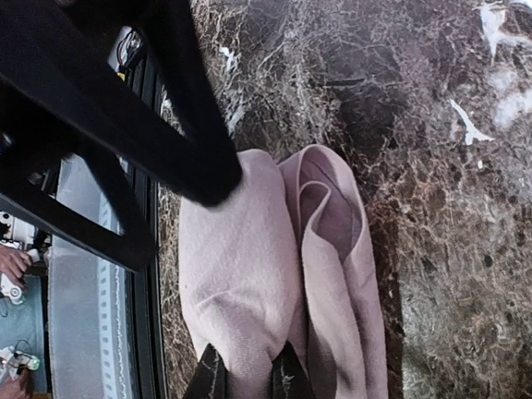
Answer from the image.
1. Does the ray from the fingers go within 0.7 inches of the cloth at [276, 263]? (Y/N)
N
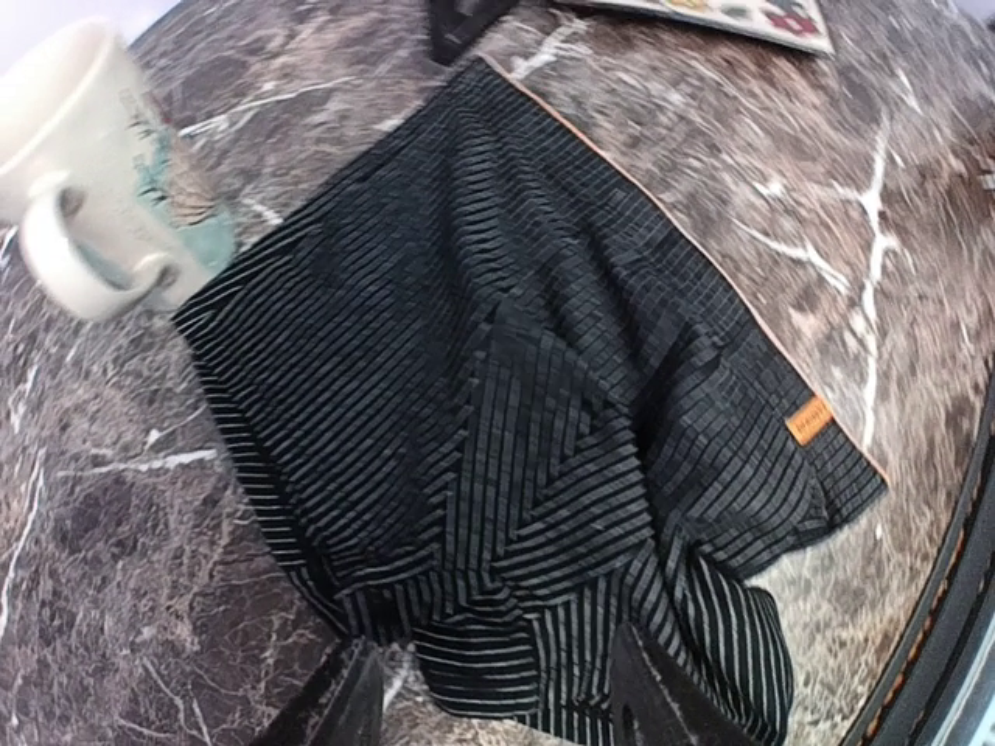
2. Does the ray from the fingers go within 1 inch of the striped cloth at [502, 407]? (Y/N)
Y
